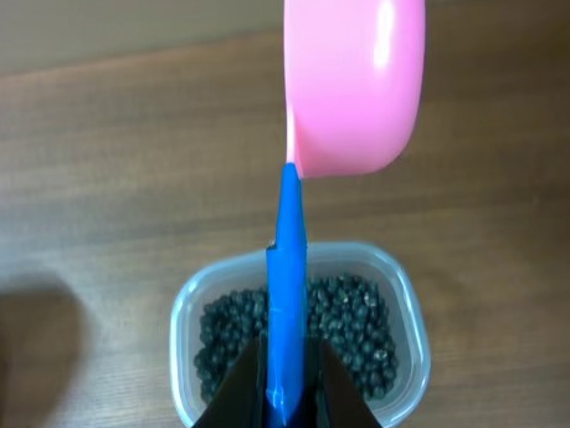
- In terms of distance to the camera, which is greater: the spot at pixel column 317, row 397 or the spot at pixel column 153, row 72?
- the spot at pixel column 153, row 72
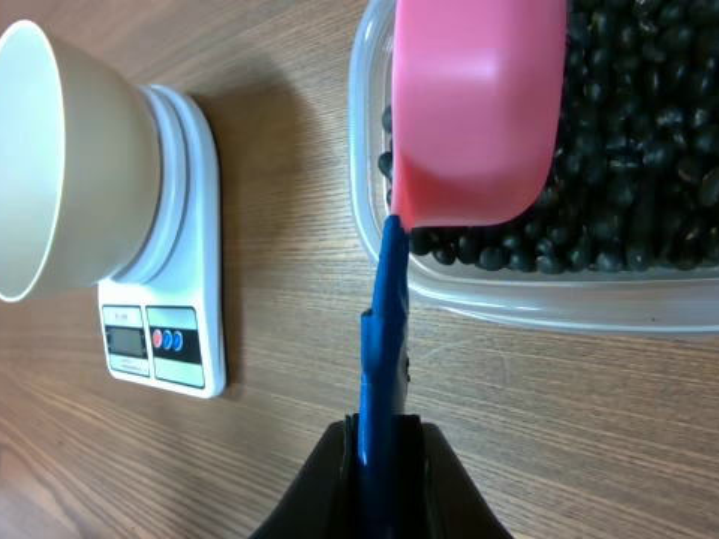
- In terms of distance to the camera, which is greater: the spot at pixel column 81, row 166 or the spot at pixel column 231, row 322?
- the spot at pixel column 231, row 322
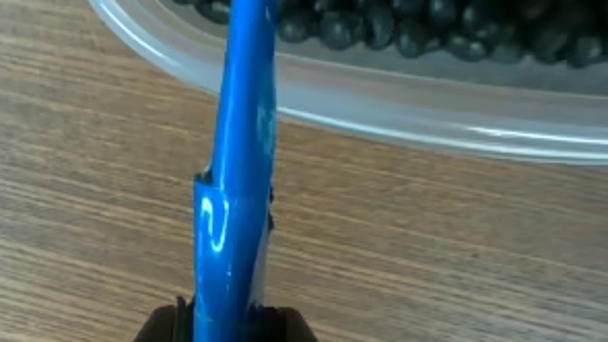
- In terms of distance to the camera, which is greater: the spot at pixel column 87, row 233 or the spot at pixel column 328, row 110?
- the spot at pixel column 87, row 233
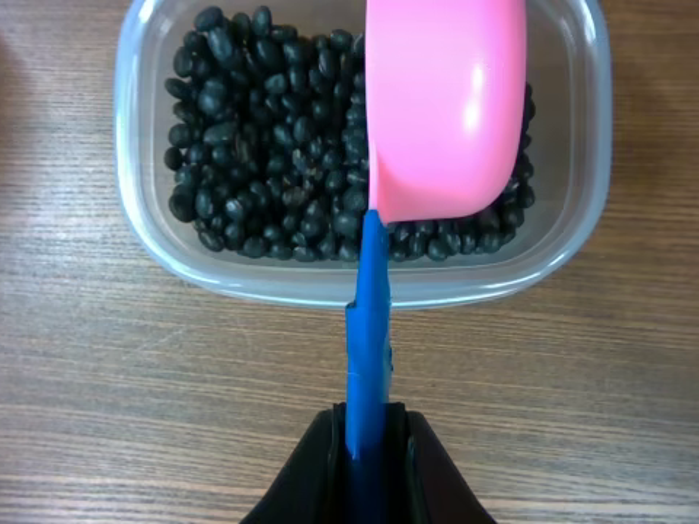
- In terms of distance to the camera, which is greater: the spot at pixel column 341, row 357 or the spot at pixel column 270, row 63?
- the spot at pixel column 341, row 357
